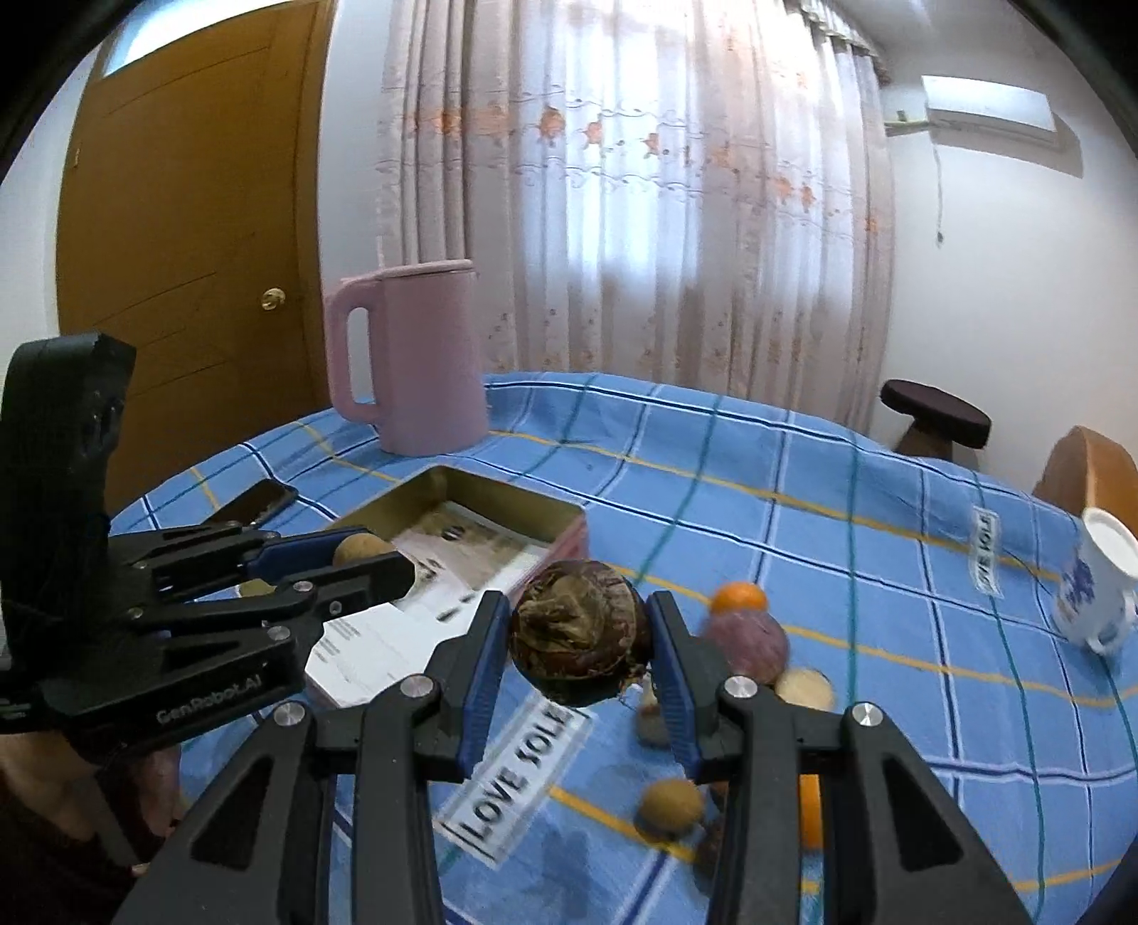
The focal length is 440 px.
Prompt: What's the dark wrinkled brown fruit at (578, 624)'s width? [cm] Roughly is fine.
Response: Roughly 4 cm.

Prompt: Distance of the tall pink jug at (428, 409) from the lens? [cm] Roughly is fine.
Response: Roughly 46 cm.

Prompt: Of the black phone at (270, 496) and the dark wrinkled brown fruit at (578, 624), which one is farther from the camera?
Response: The black phone.

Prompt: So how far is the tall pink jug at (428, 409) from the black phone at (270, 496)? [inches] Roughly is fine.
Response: Roughly 8 in.

